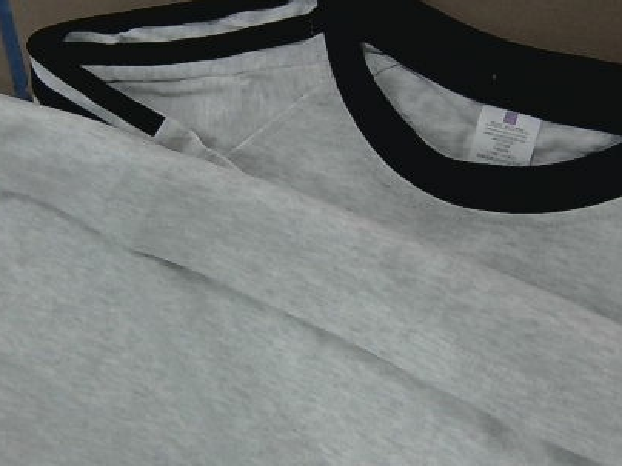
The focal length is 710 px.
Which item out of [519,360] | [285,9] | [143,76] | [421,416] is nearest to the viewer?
[519,360]

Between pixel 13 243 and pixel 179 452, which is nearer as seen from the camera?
pixel 179 452

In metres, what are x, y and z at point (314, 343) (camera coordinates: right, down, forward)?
(0.002, 0.049, 0.321)

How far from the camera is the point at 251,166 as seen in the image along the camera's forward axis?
0.335 metres

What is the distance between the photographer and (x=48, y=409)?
1.199ft

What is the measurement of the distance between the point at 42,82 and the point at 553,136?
0.247 metres

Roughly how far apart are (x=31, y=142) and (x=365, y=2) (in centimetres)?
17.4

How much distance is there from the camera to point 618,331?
265 millimetres

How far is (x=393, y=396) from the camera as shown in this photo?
311 millimetres

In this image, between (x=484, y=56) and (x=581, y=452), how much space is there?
165mm

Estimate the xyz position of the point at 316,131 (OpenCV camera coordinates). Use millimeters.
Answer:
(2, -47, 325)

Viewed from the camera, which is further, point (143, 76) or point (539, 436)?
point (143, 76)

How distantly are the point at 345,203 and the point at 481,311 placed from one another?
8.0 cm

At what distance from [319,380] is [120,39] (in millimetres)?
194

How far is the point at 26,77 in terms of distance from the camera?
15.04 inches

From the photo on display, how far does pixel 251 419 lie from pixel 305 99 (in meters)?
0.150

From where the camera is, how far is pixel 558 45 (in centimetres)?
29.6

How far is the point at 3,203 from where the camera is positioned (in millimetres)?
380

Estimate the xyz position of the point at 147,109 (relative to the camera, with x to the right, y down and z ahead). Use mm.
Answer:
(-80, -60, 347)

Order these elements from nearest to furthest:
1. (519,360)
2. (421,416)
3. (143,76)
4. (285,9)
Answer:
(519,360)
(421,416)
(285,9)
(143,76)

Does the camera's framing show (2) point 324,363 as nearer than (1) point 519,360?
No

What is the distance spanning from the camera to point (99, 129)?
338 millimetres

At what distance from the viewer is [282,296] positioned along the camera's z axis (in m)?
0.316
